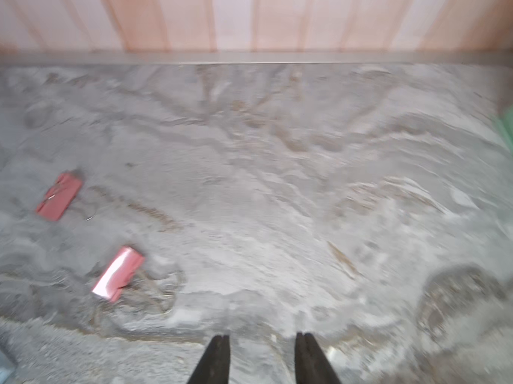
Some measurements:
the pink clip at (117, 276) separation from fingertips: 22.6 centimetres.
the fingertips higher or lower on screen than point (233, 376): Higher.
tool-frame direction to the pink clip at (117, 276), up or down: Down.
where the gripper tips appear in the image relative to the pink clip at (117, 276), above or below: Below.
